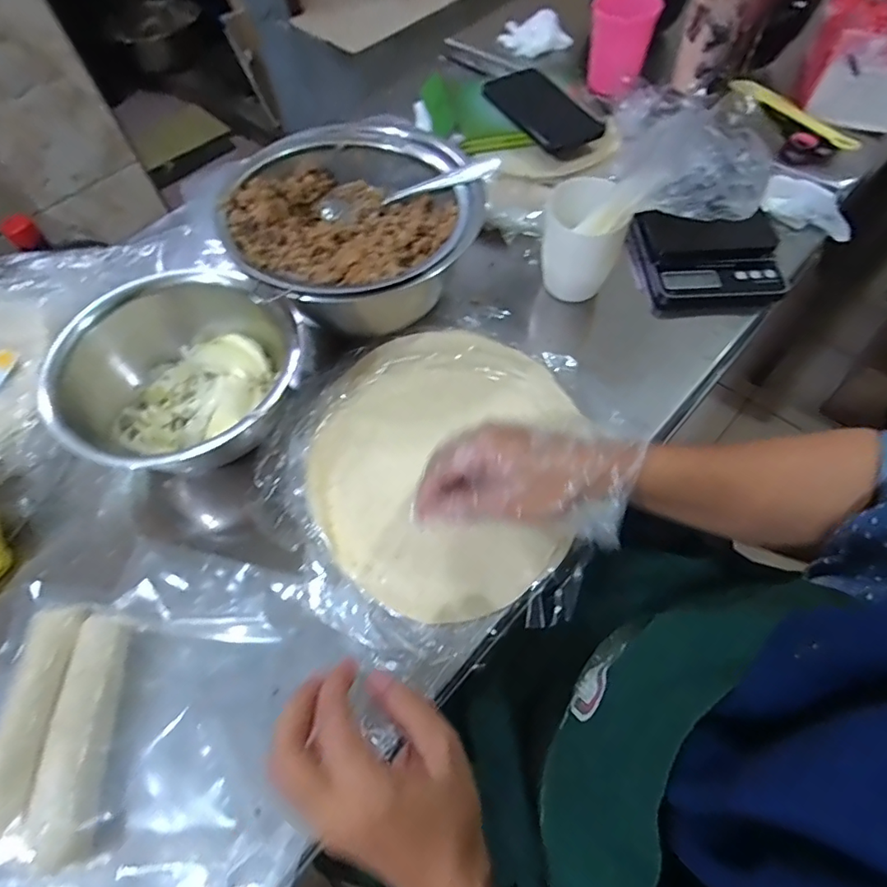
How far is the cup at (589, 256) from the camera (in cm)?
48.5
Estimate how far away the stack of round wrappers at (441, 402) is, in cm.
42.2
